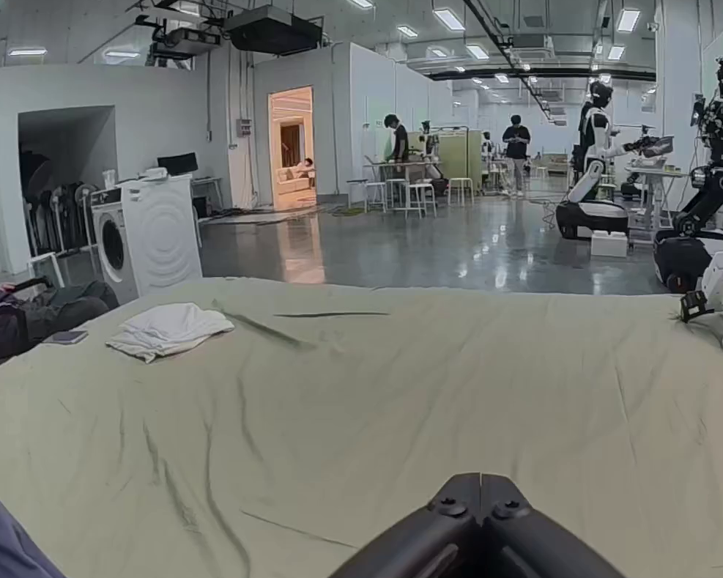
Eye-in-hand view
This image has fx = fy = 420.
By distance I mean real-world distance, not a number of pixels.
**how far point column 588, row 225 from point column 714, row 321**
3.03 metres

**If I drew a straight line from point column 417, row 223 to point column 324, row 99, how long would it be?**
3.48 metres

**Can you tell if point column 187, row 276 is more than 4 metres away from the camera? (Y/N)**
N

**please estimate depth for point column 324, row 99**
6.84 metres

**distance from point column 692, row 24 to point column 232, row 108?**
7.43 metres

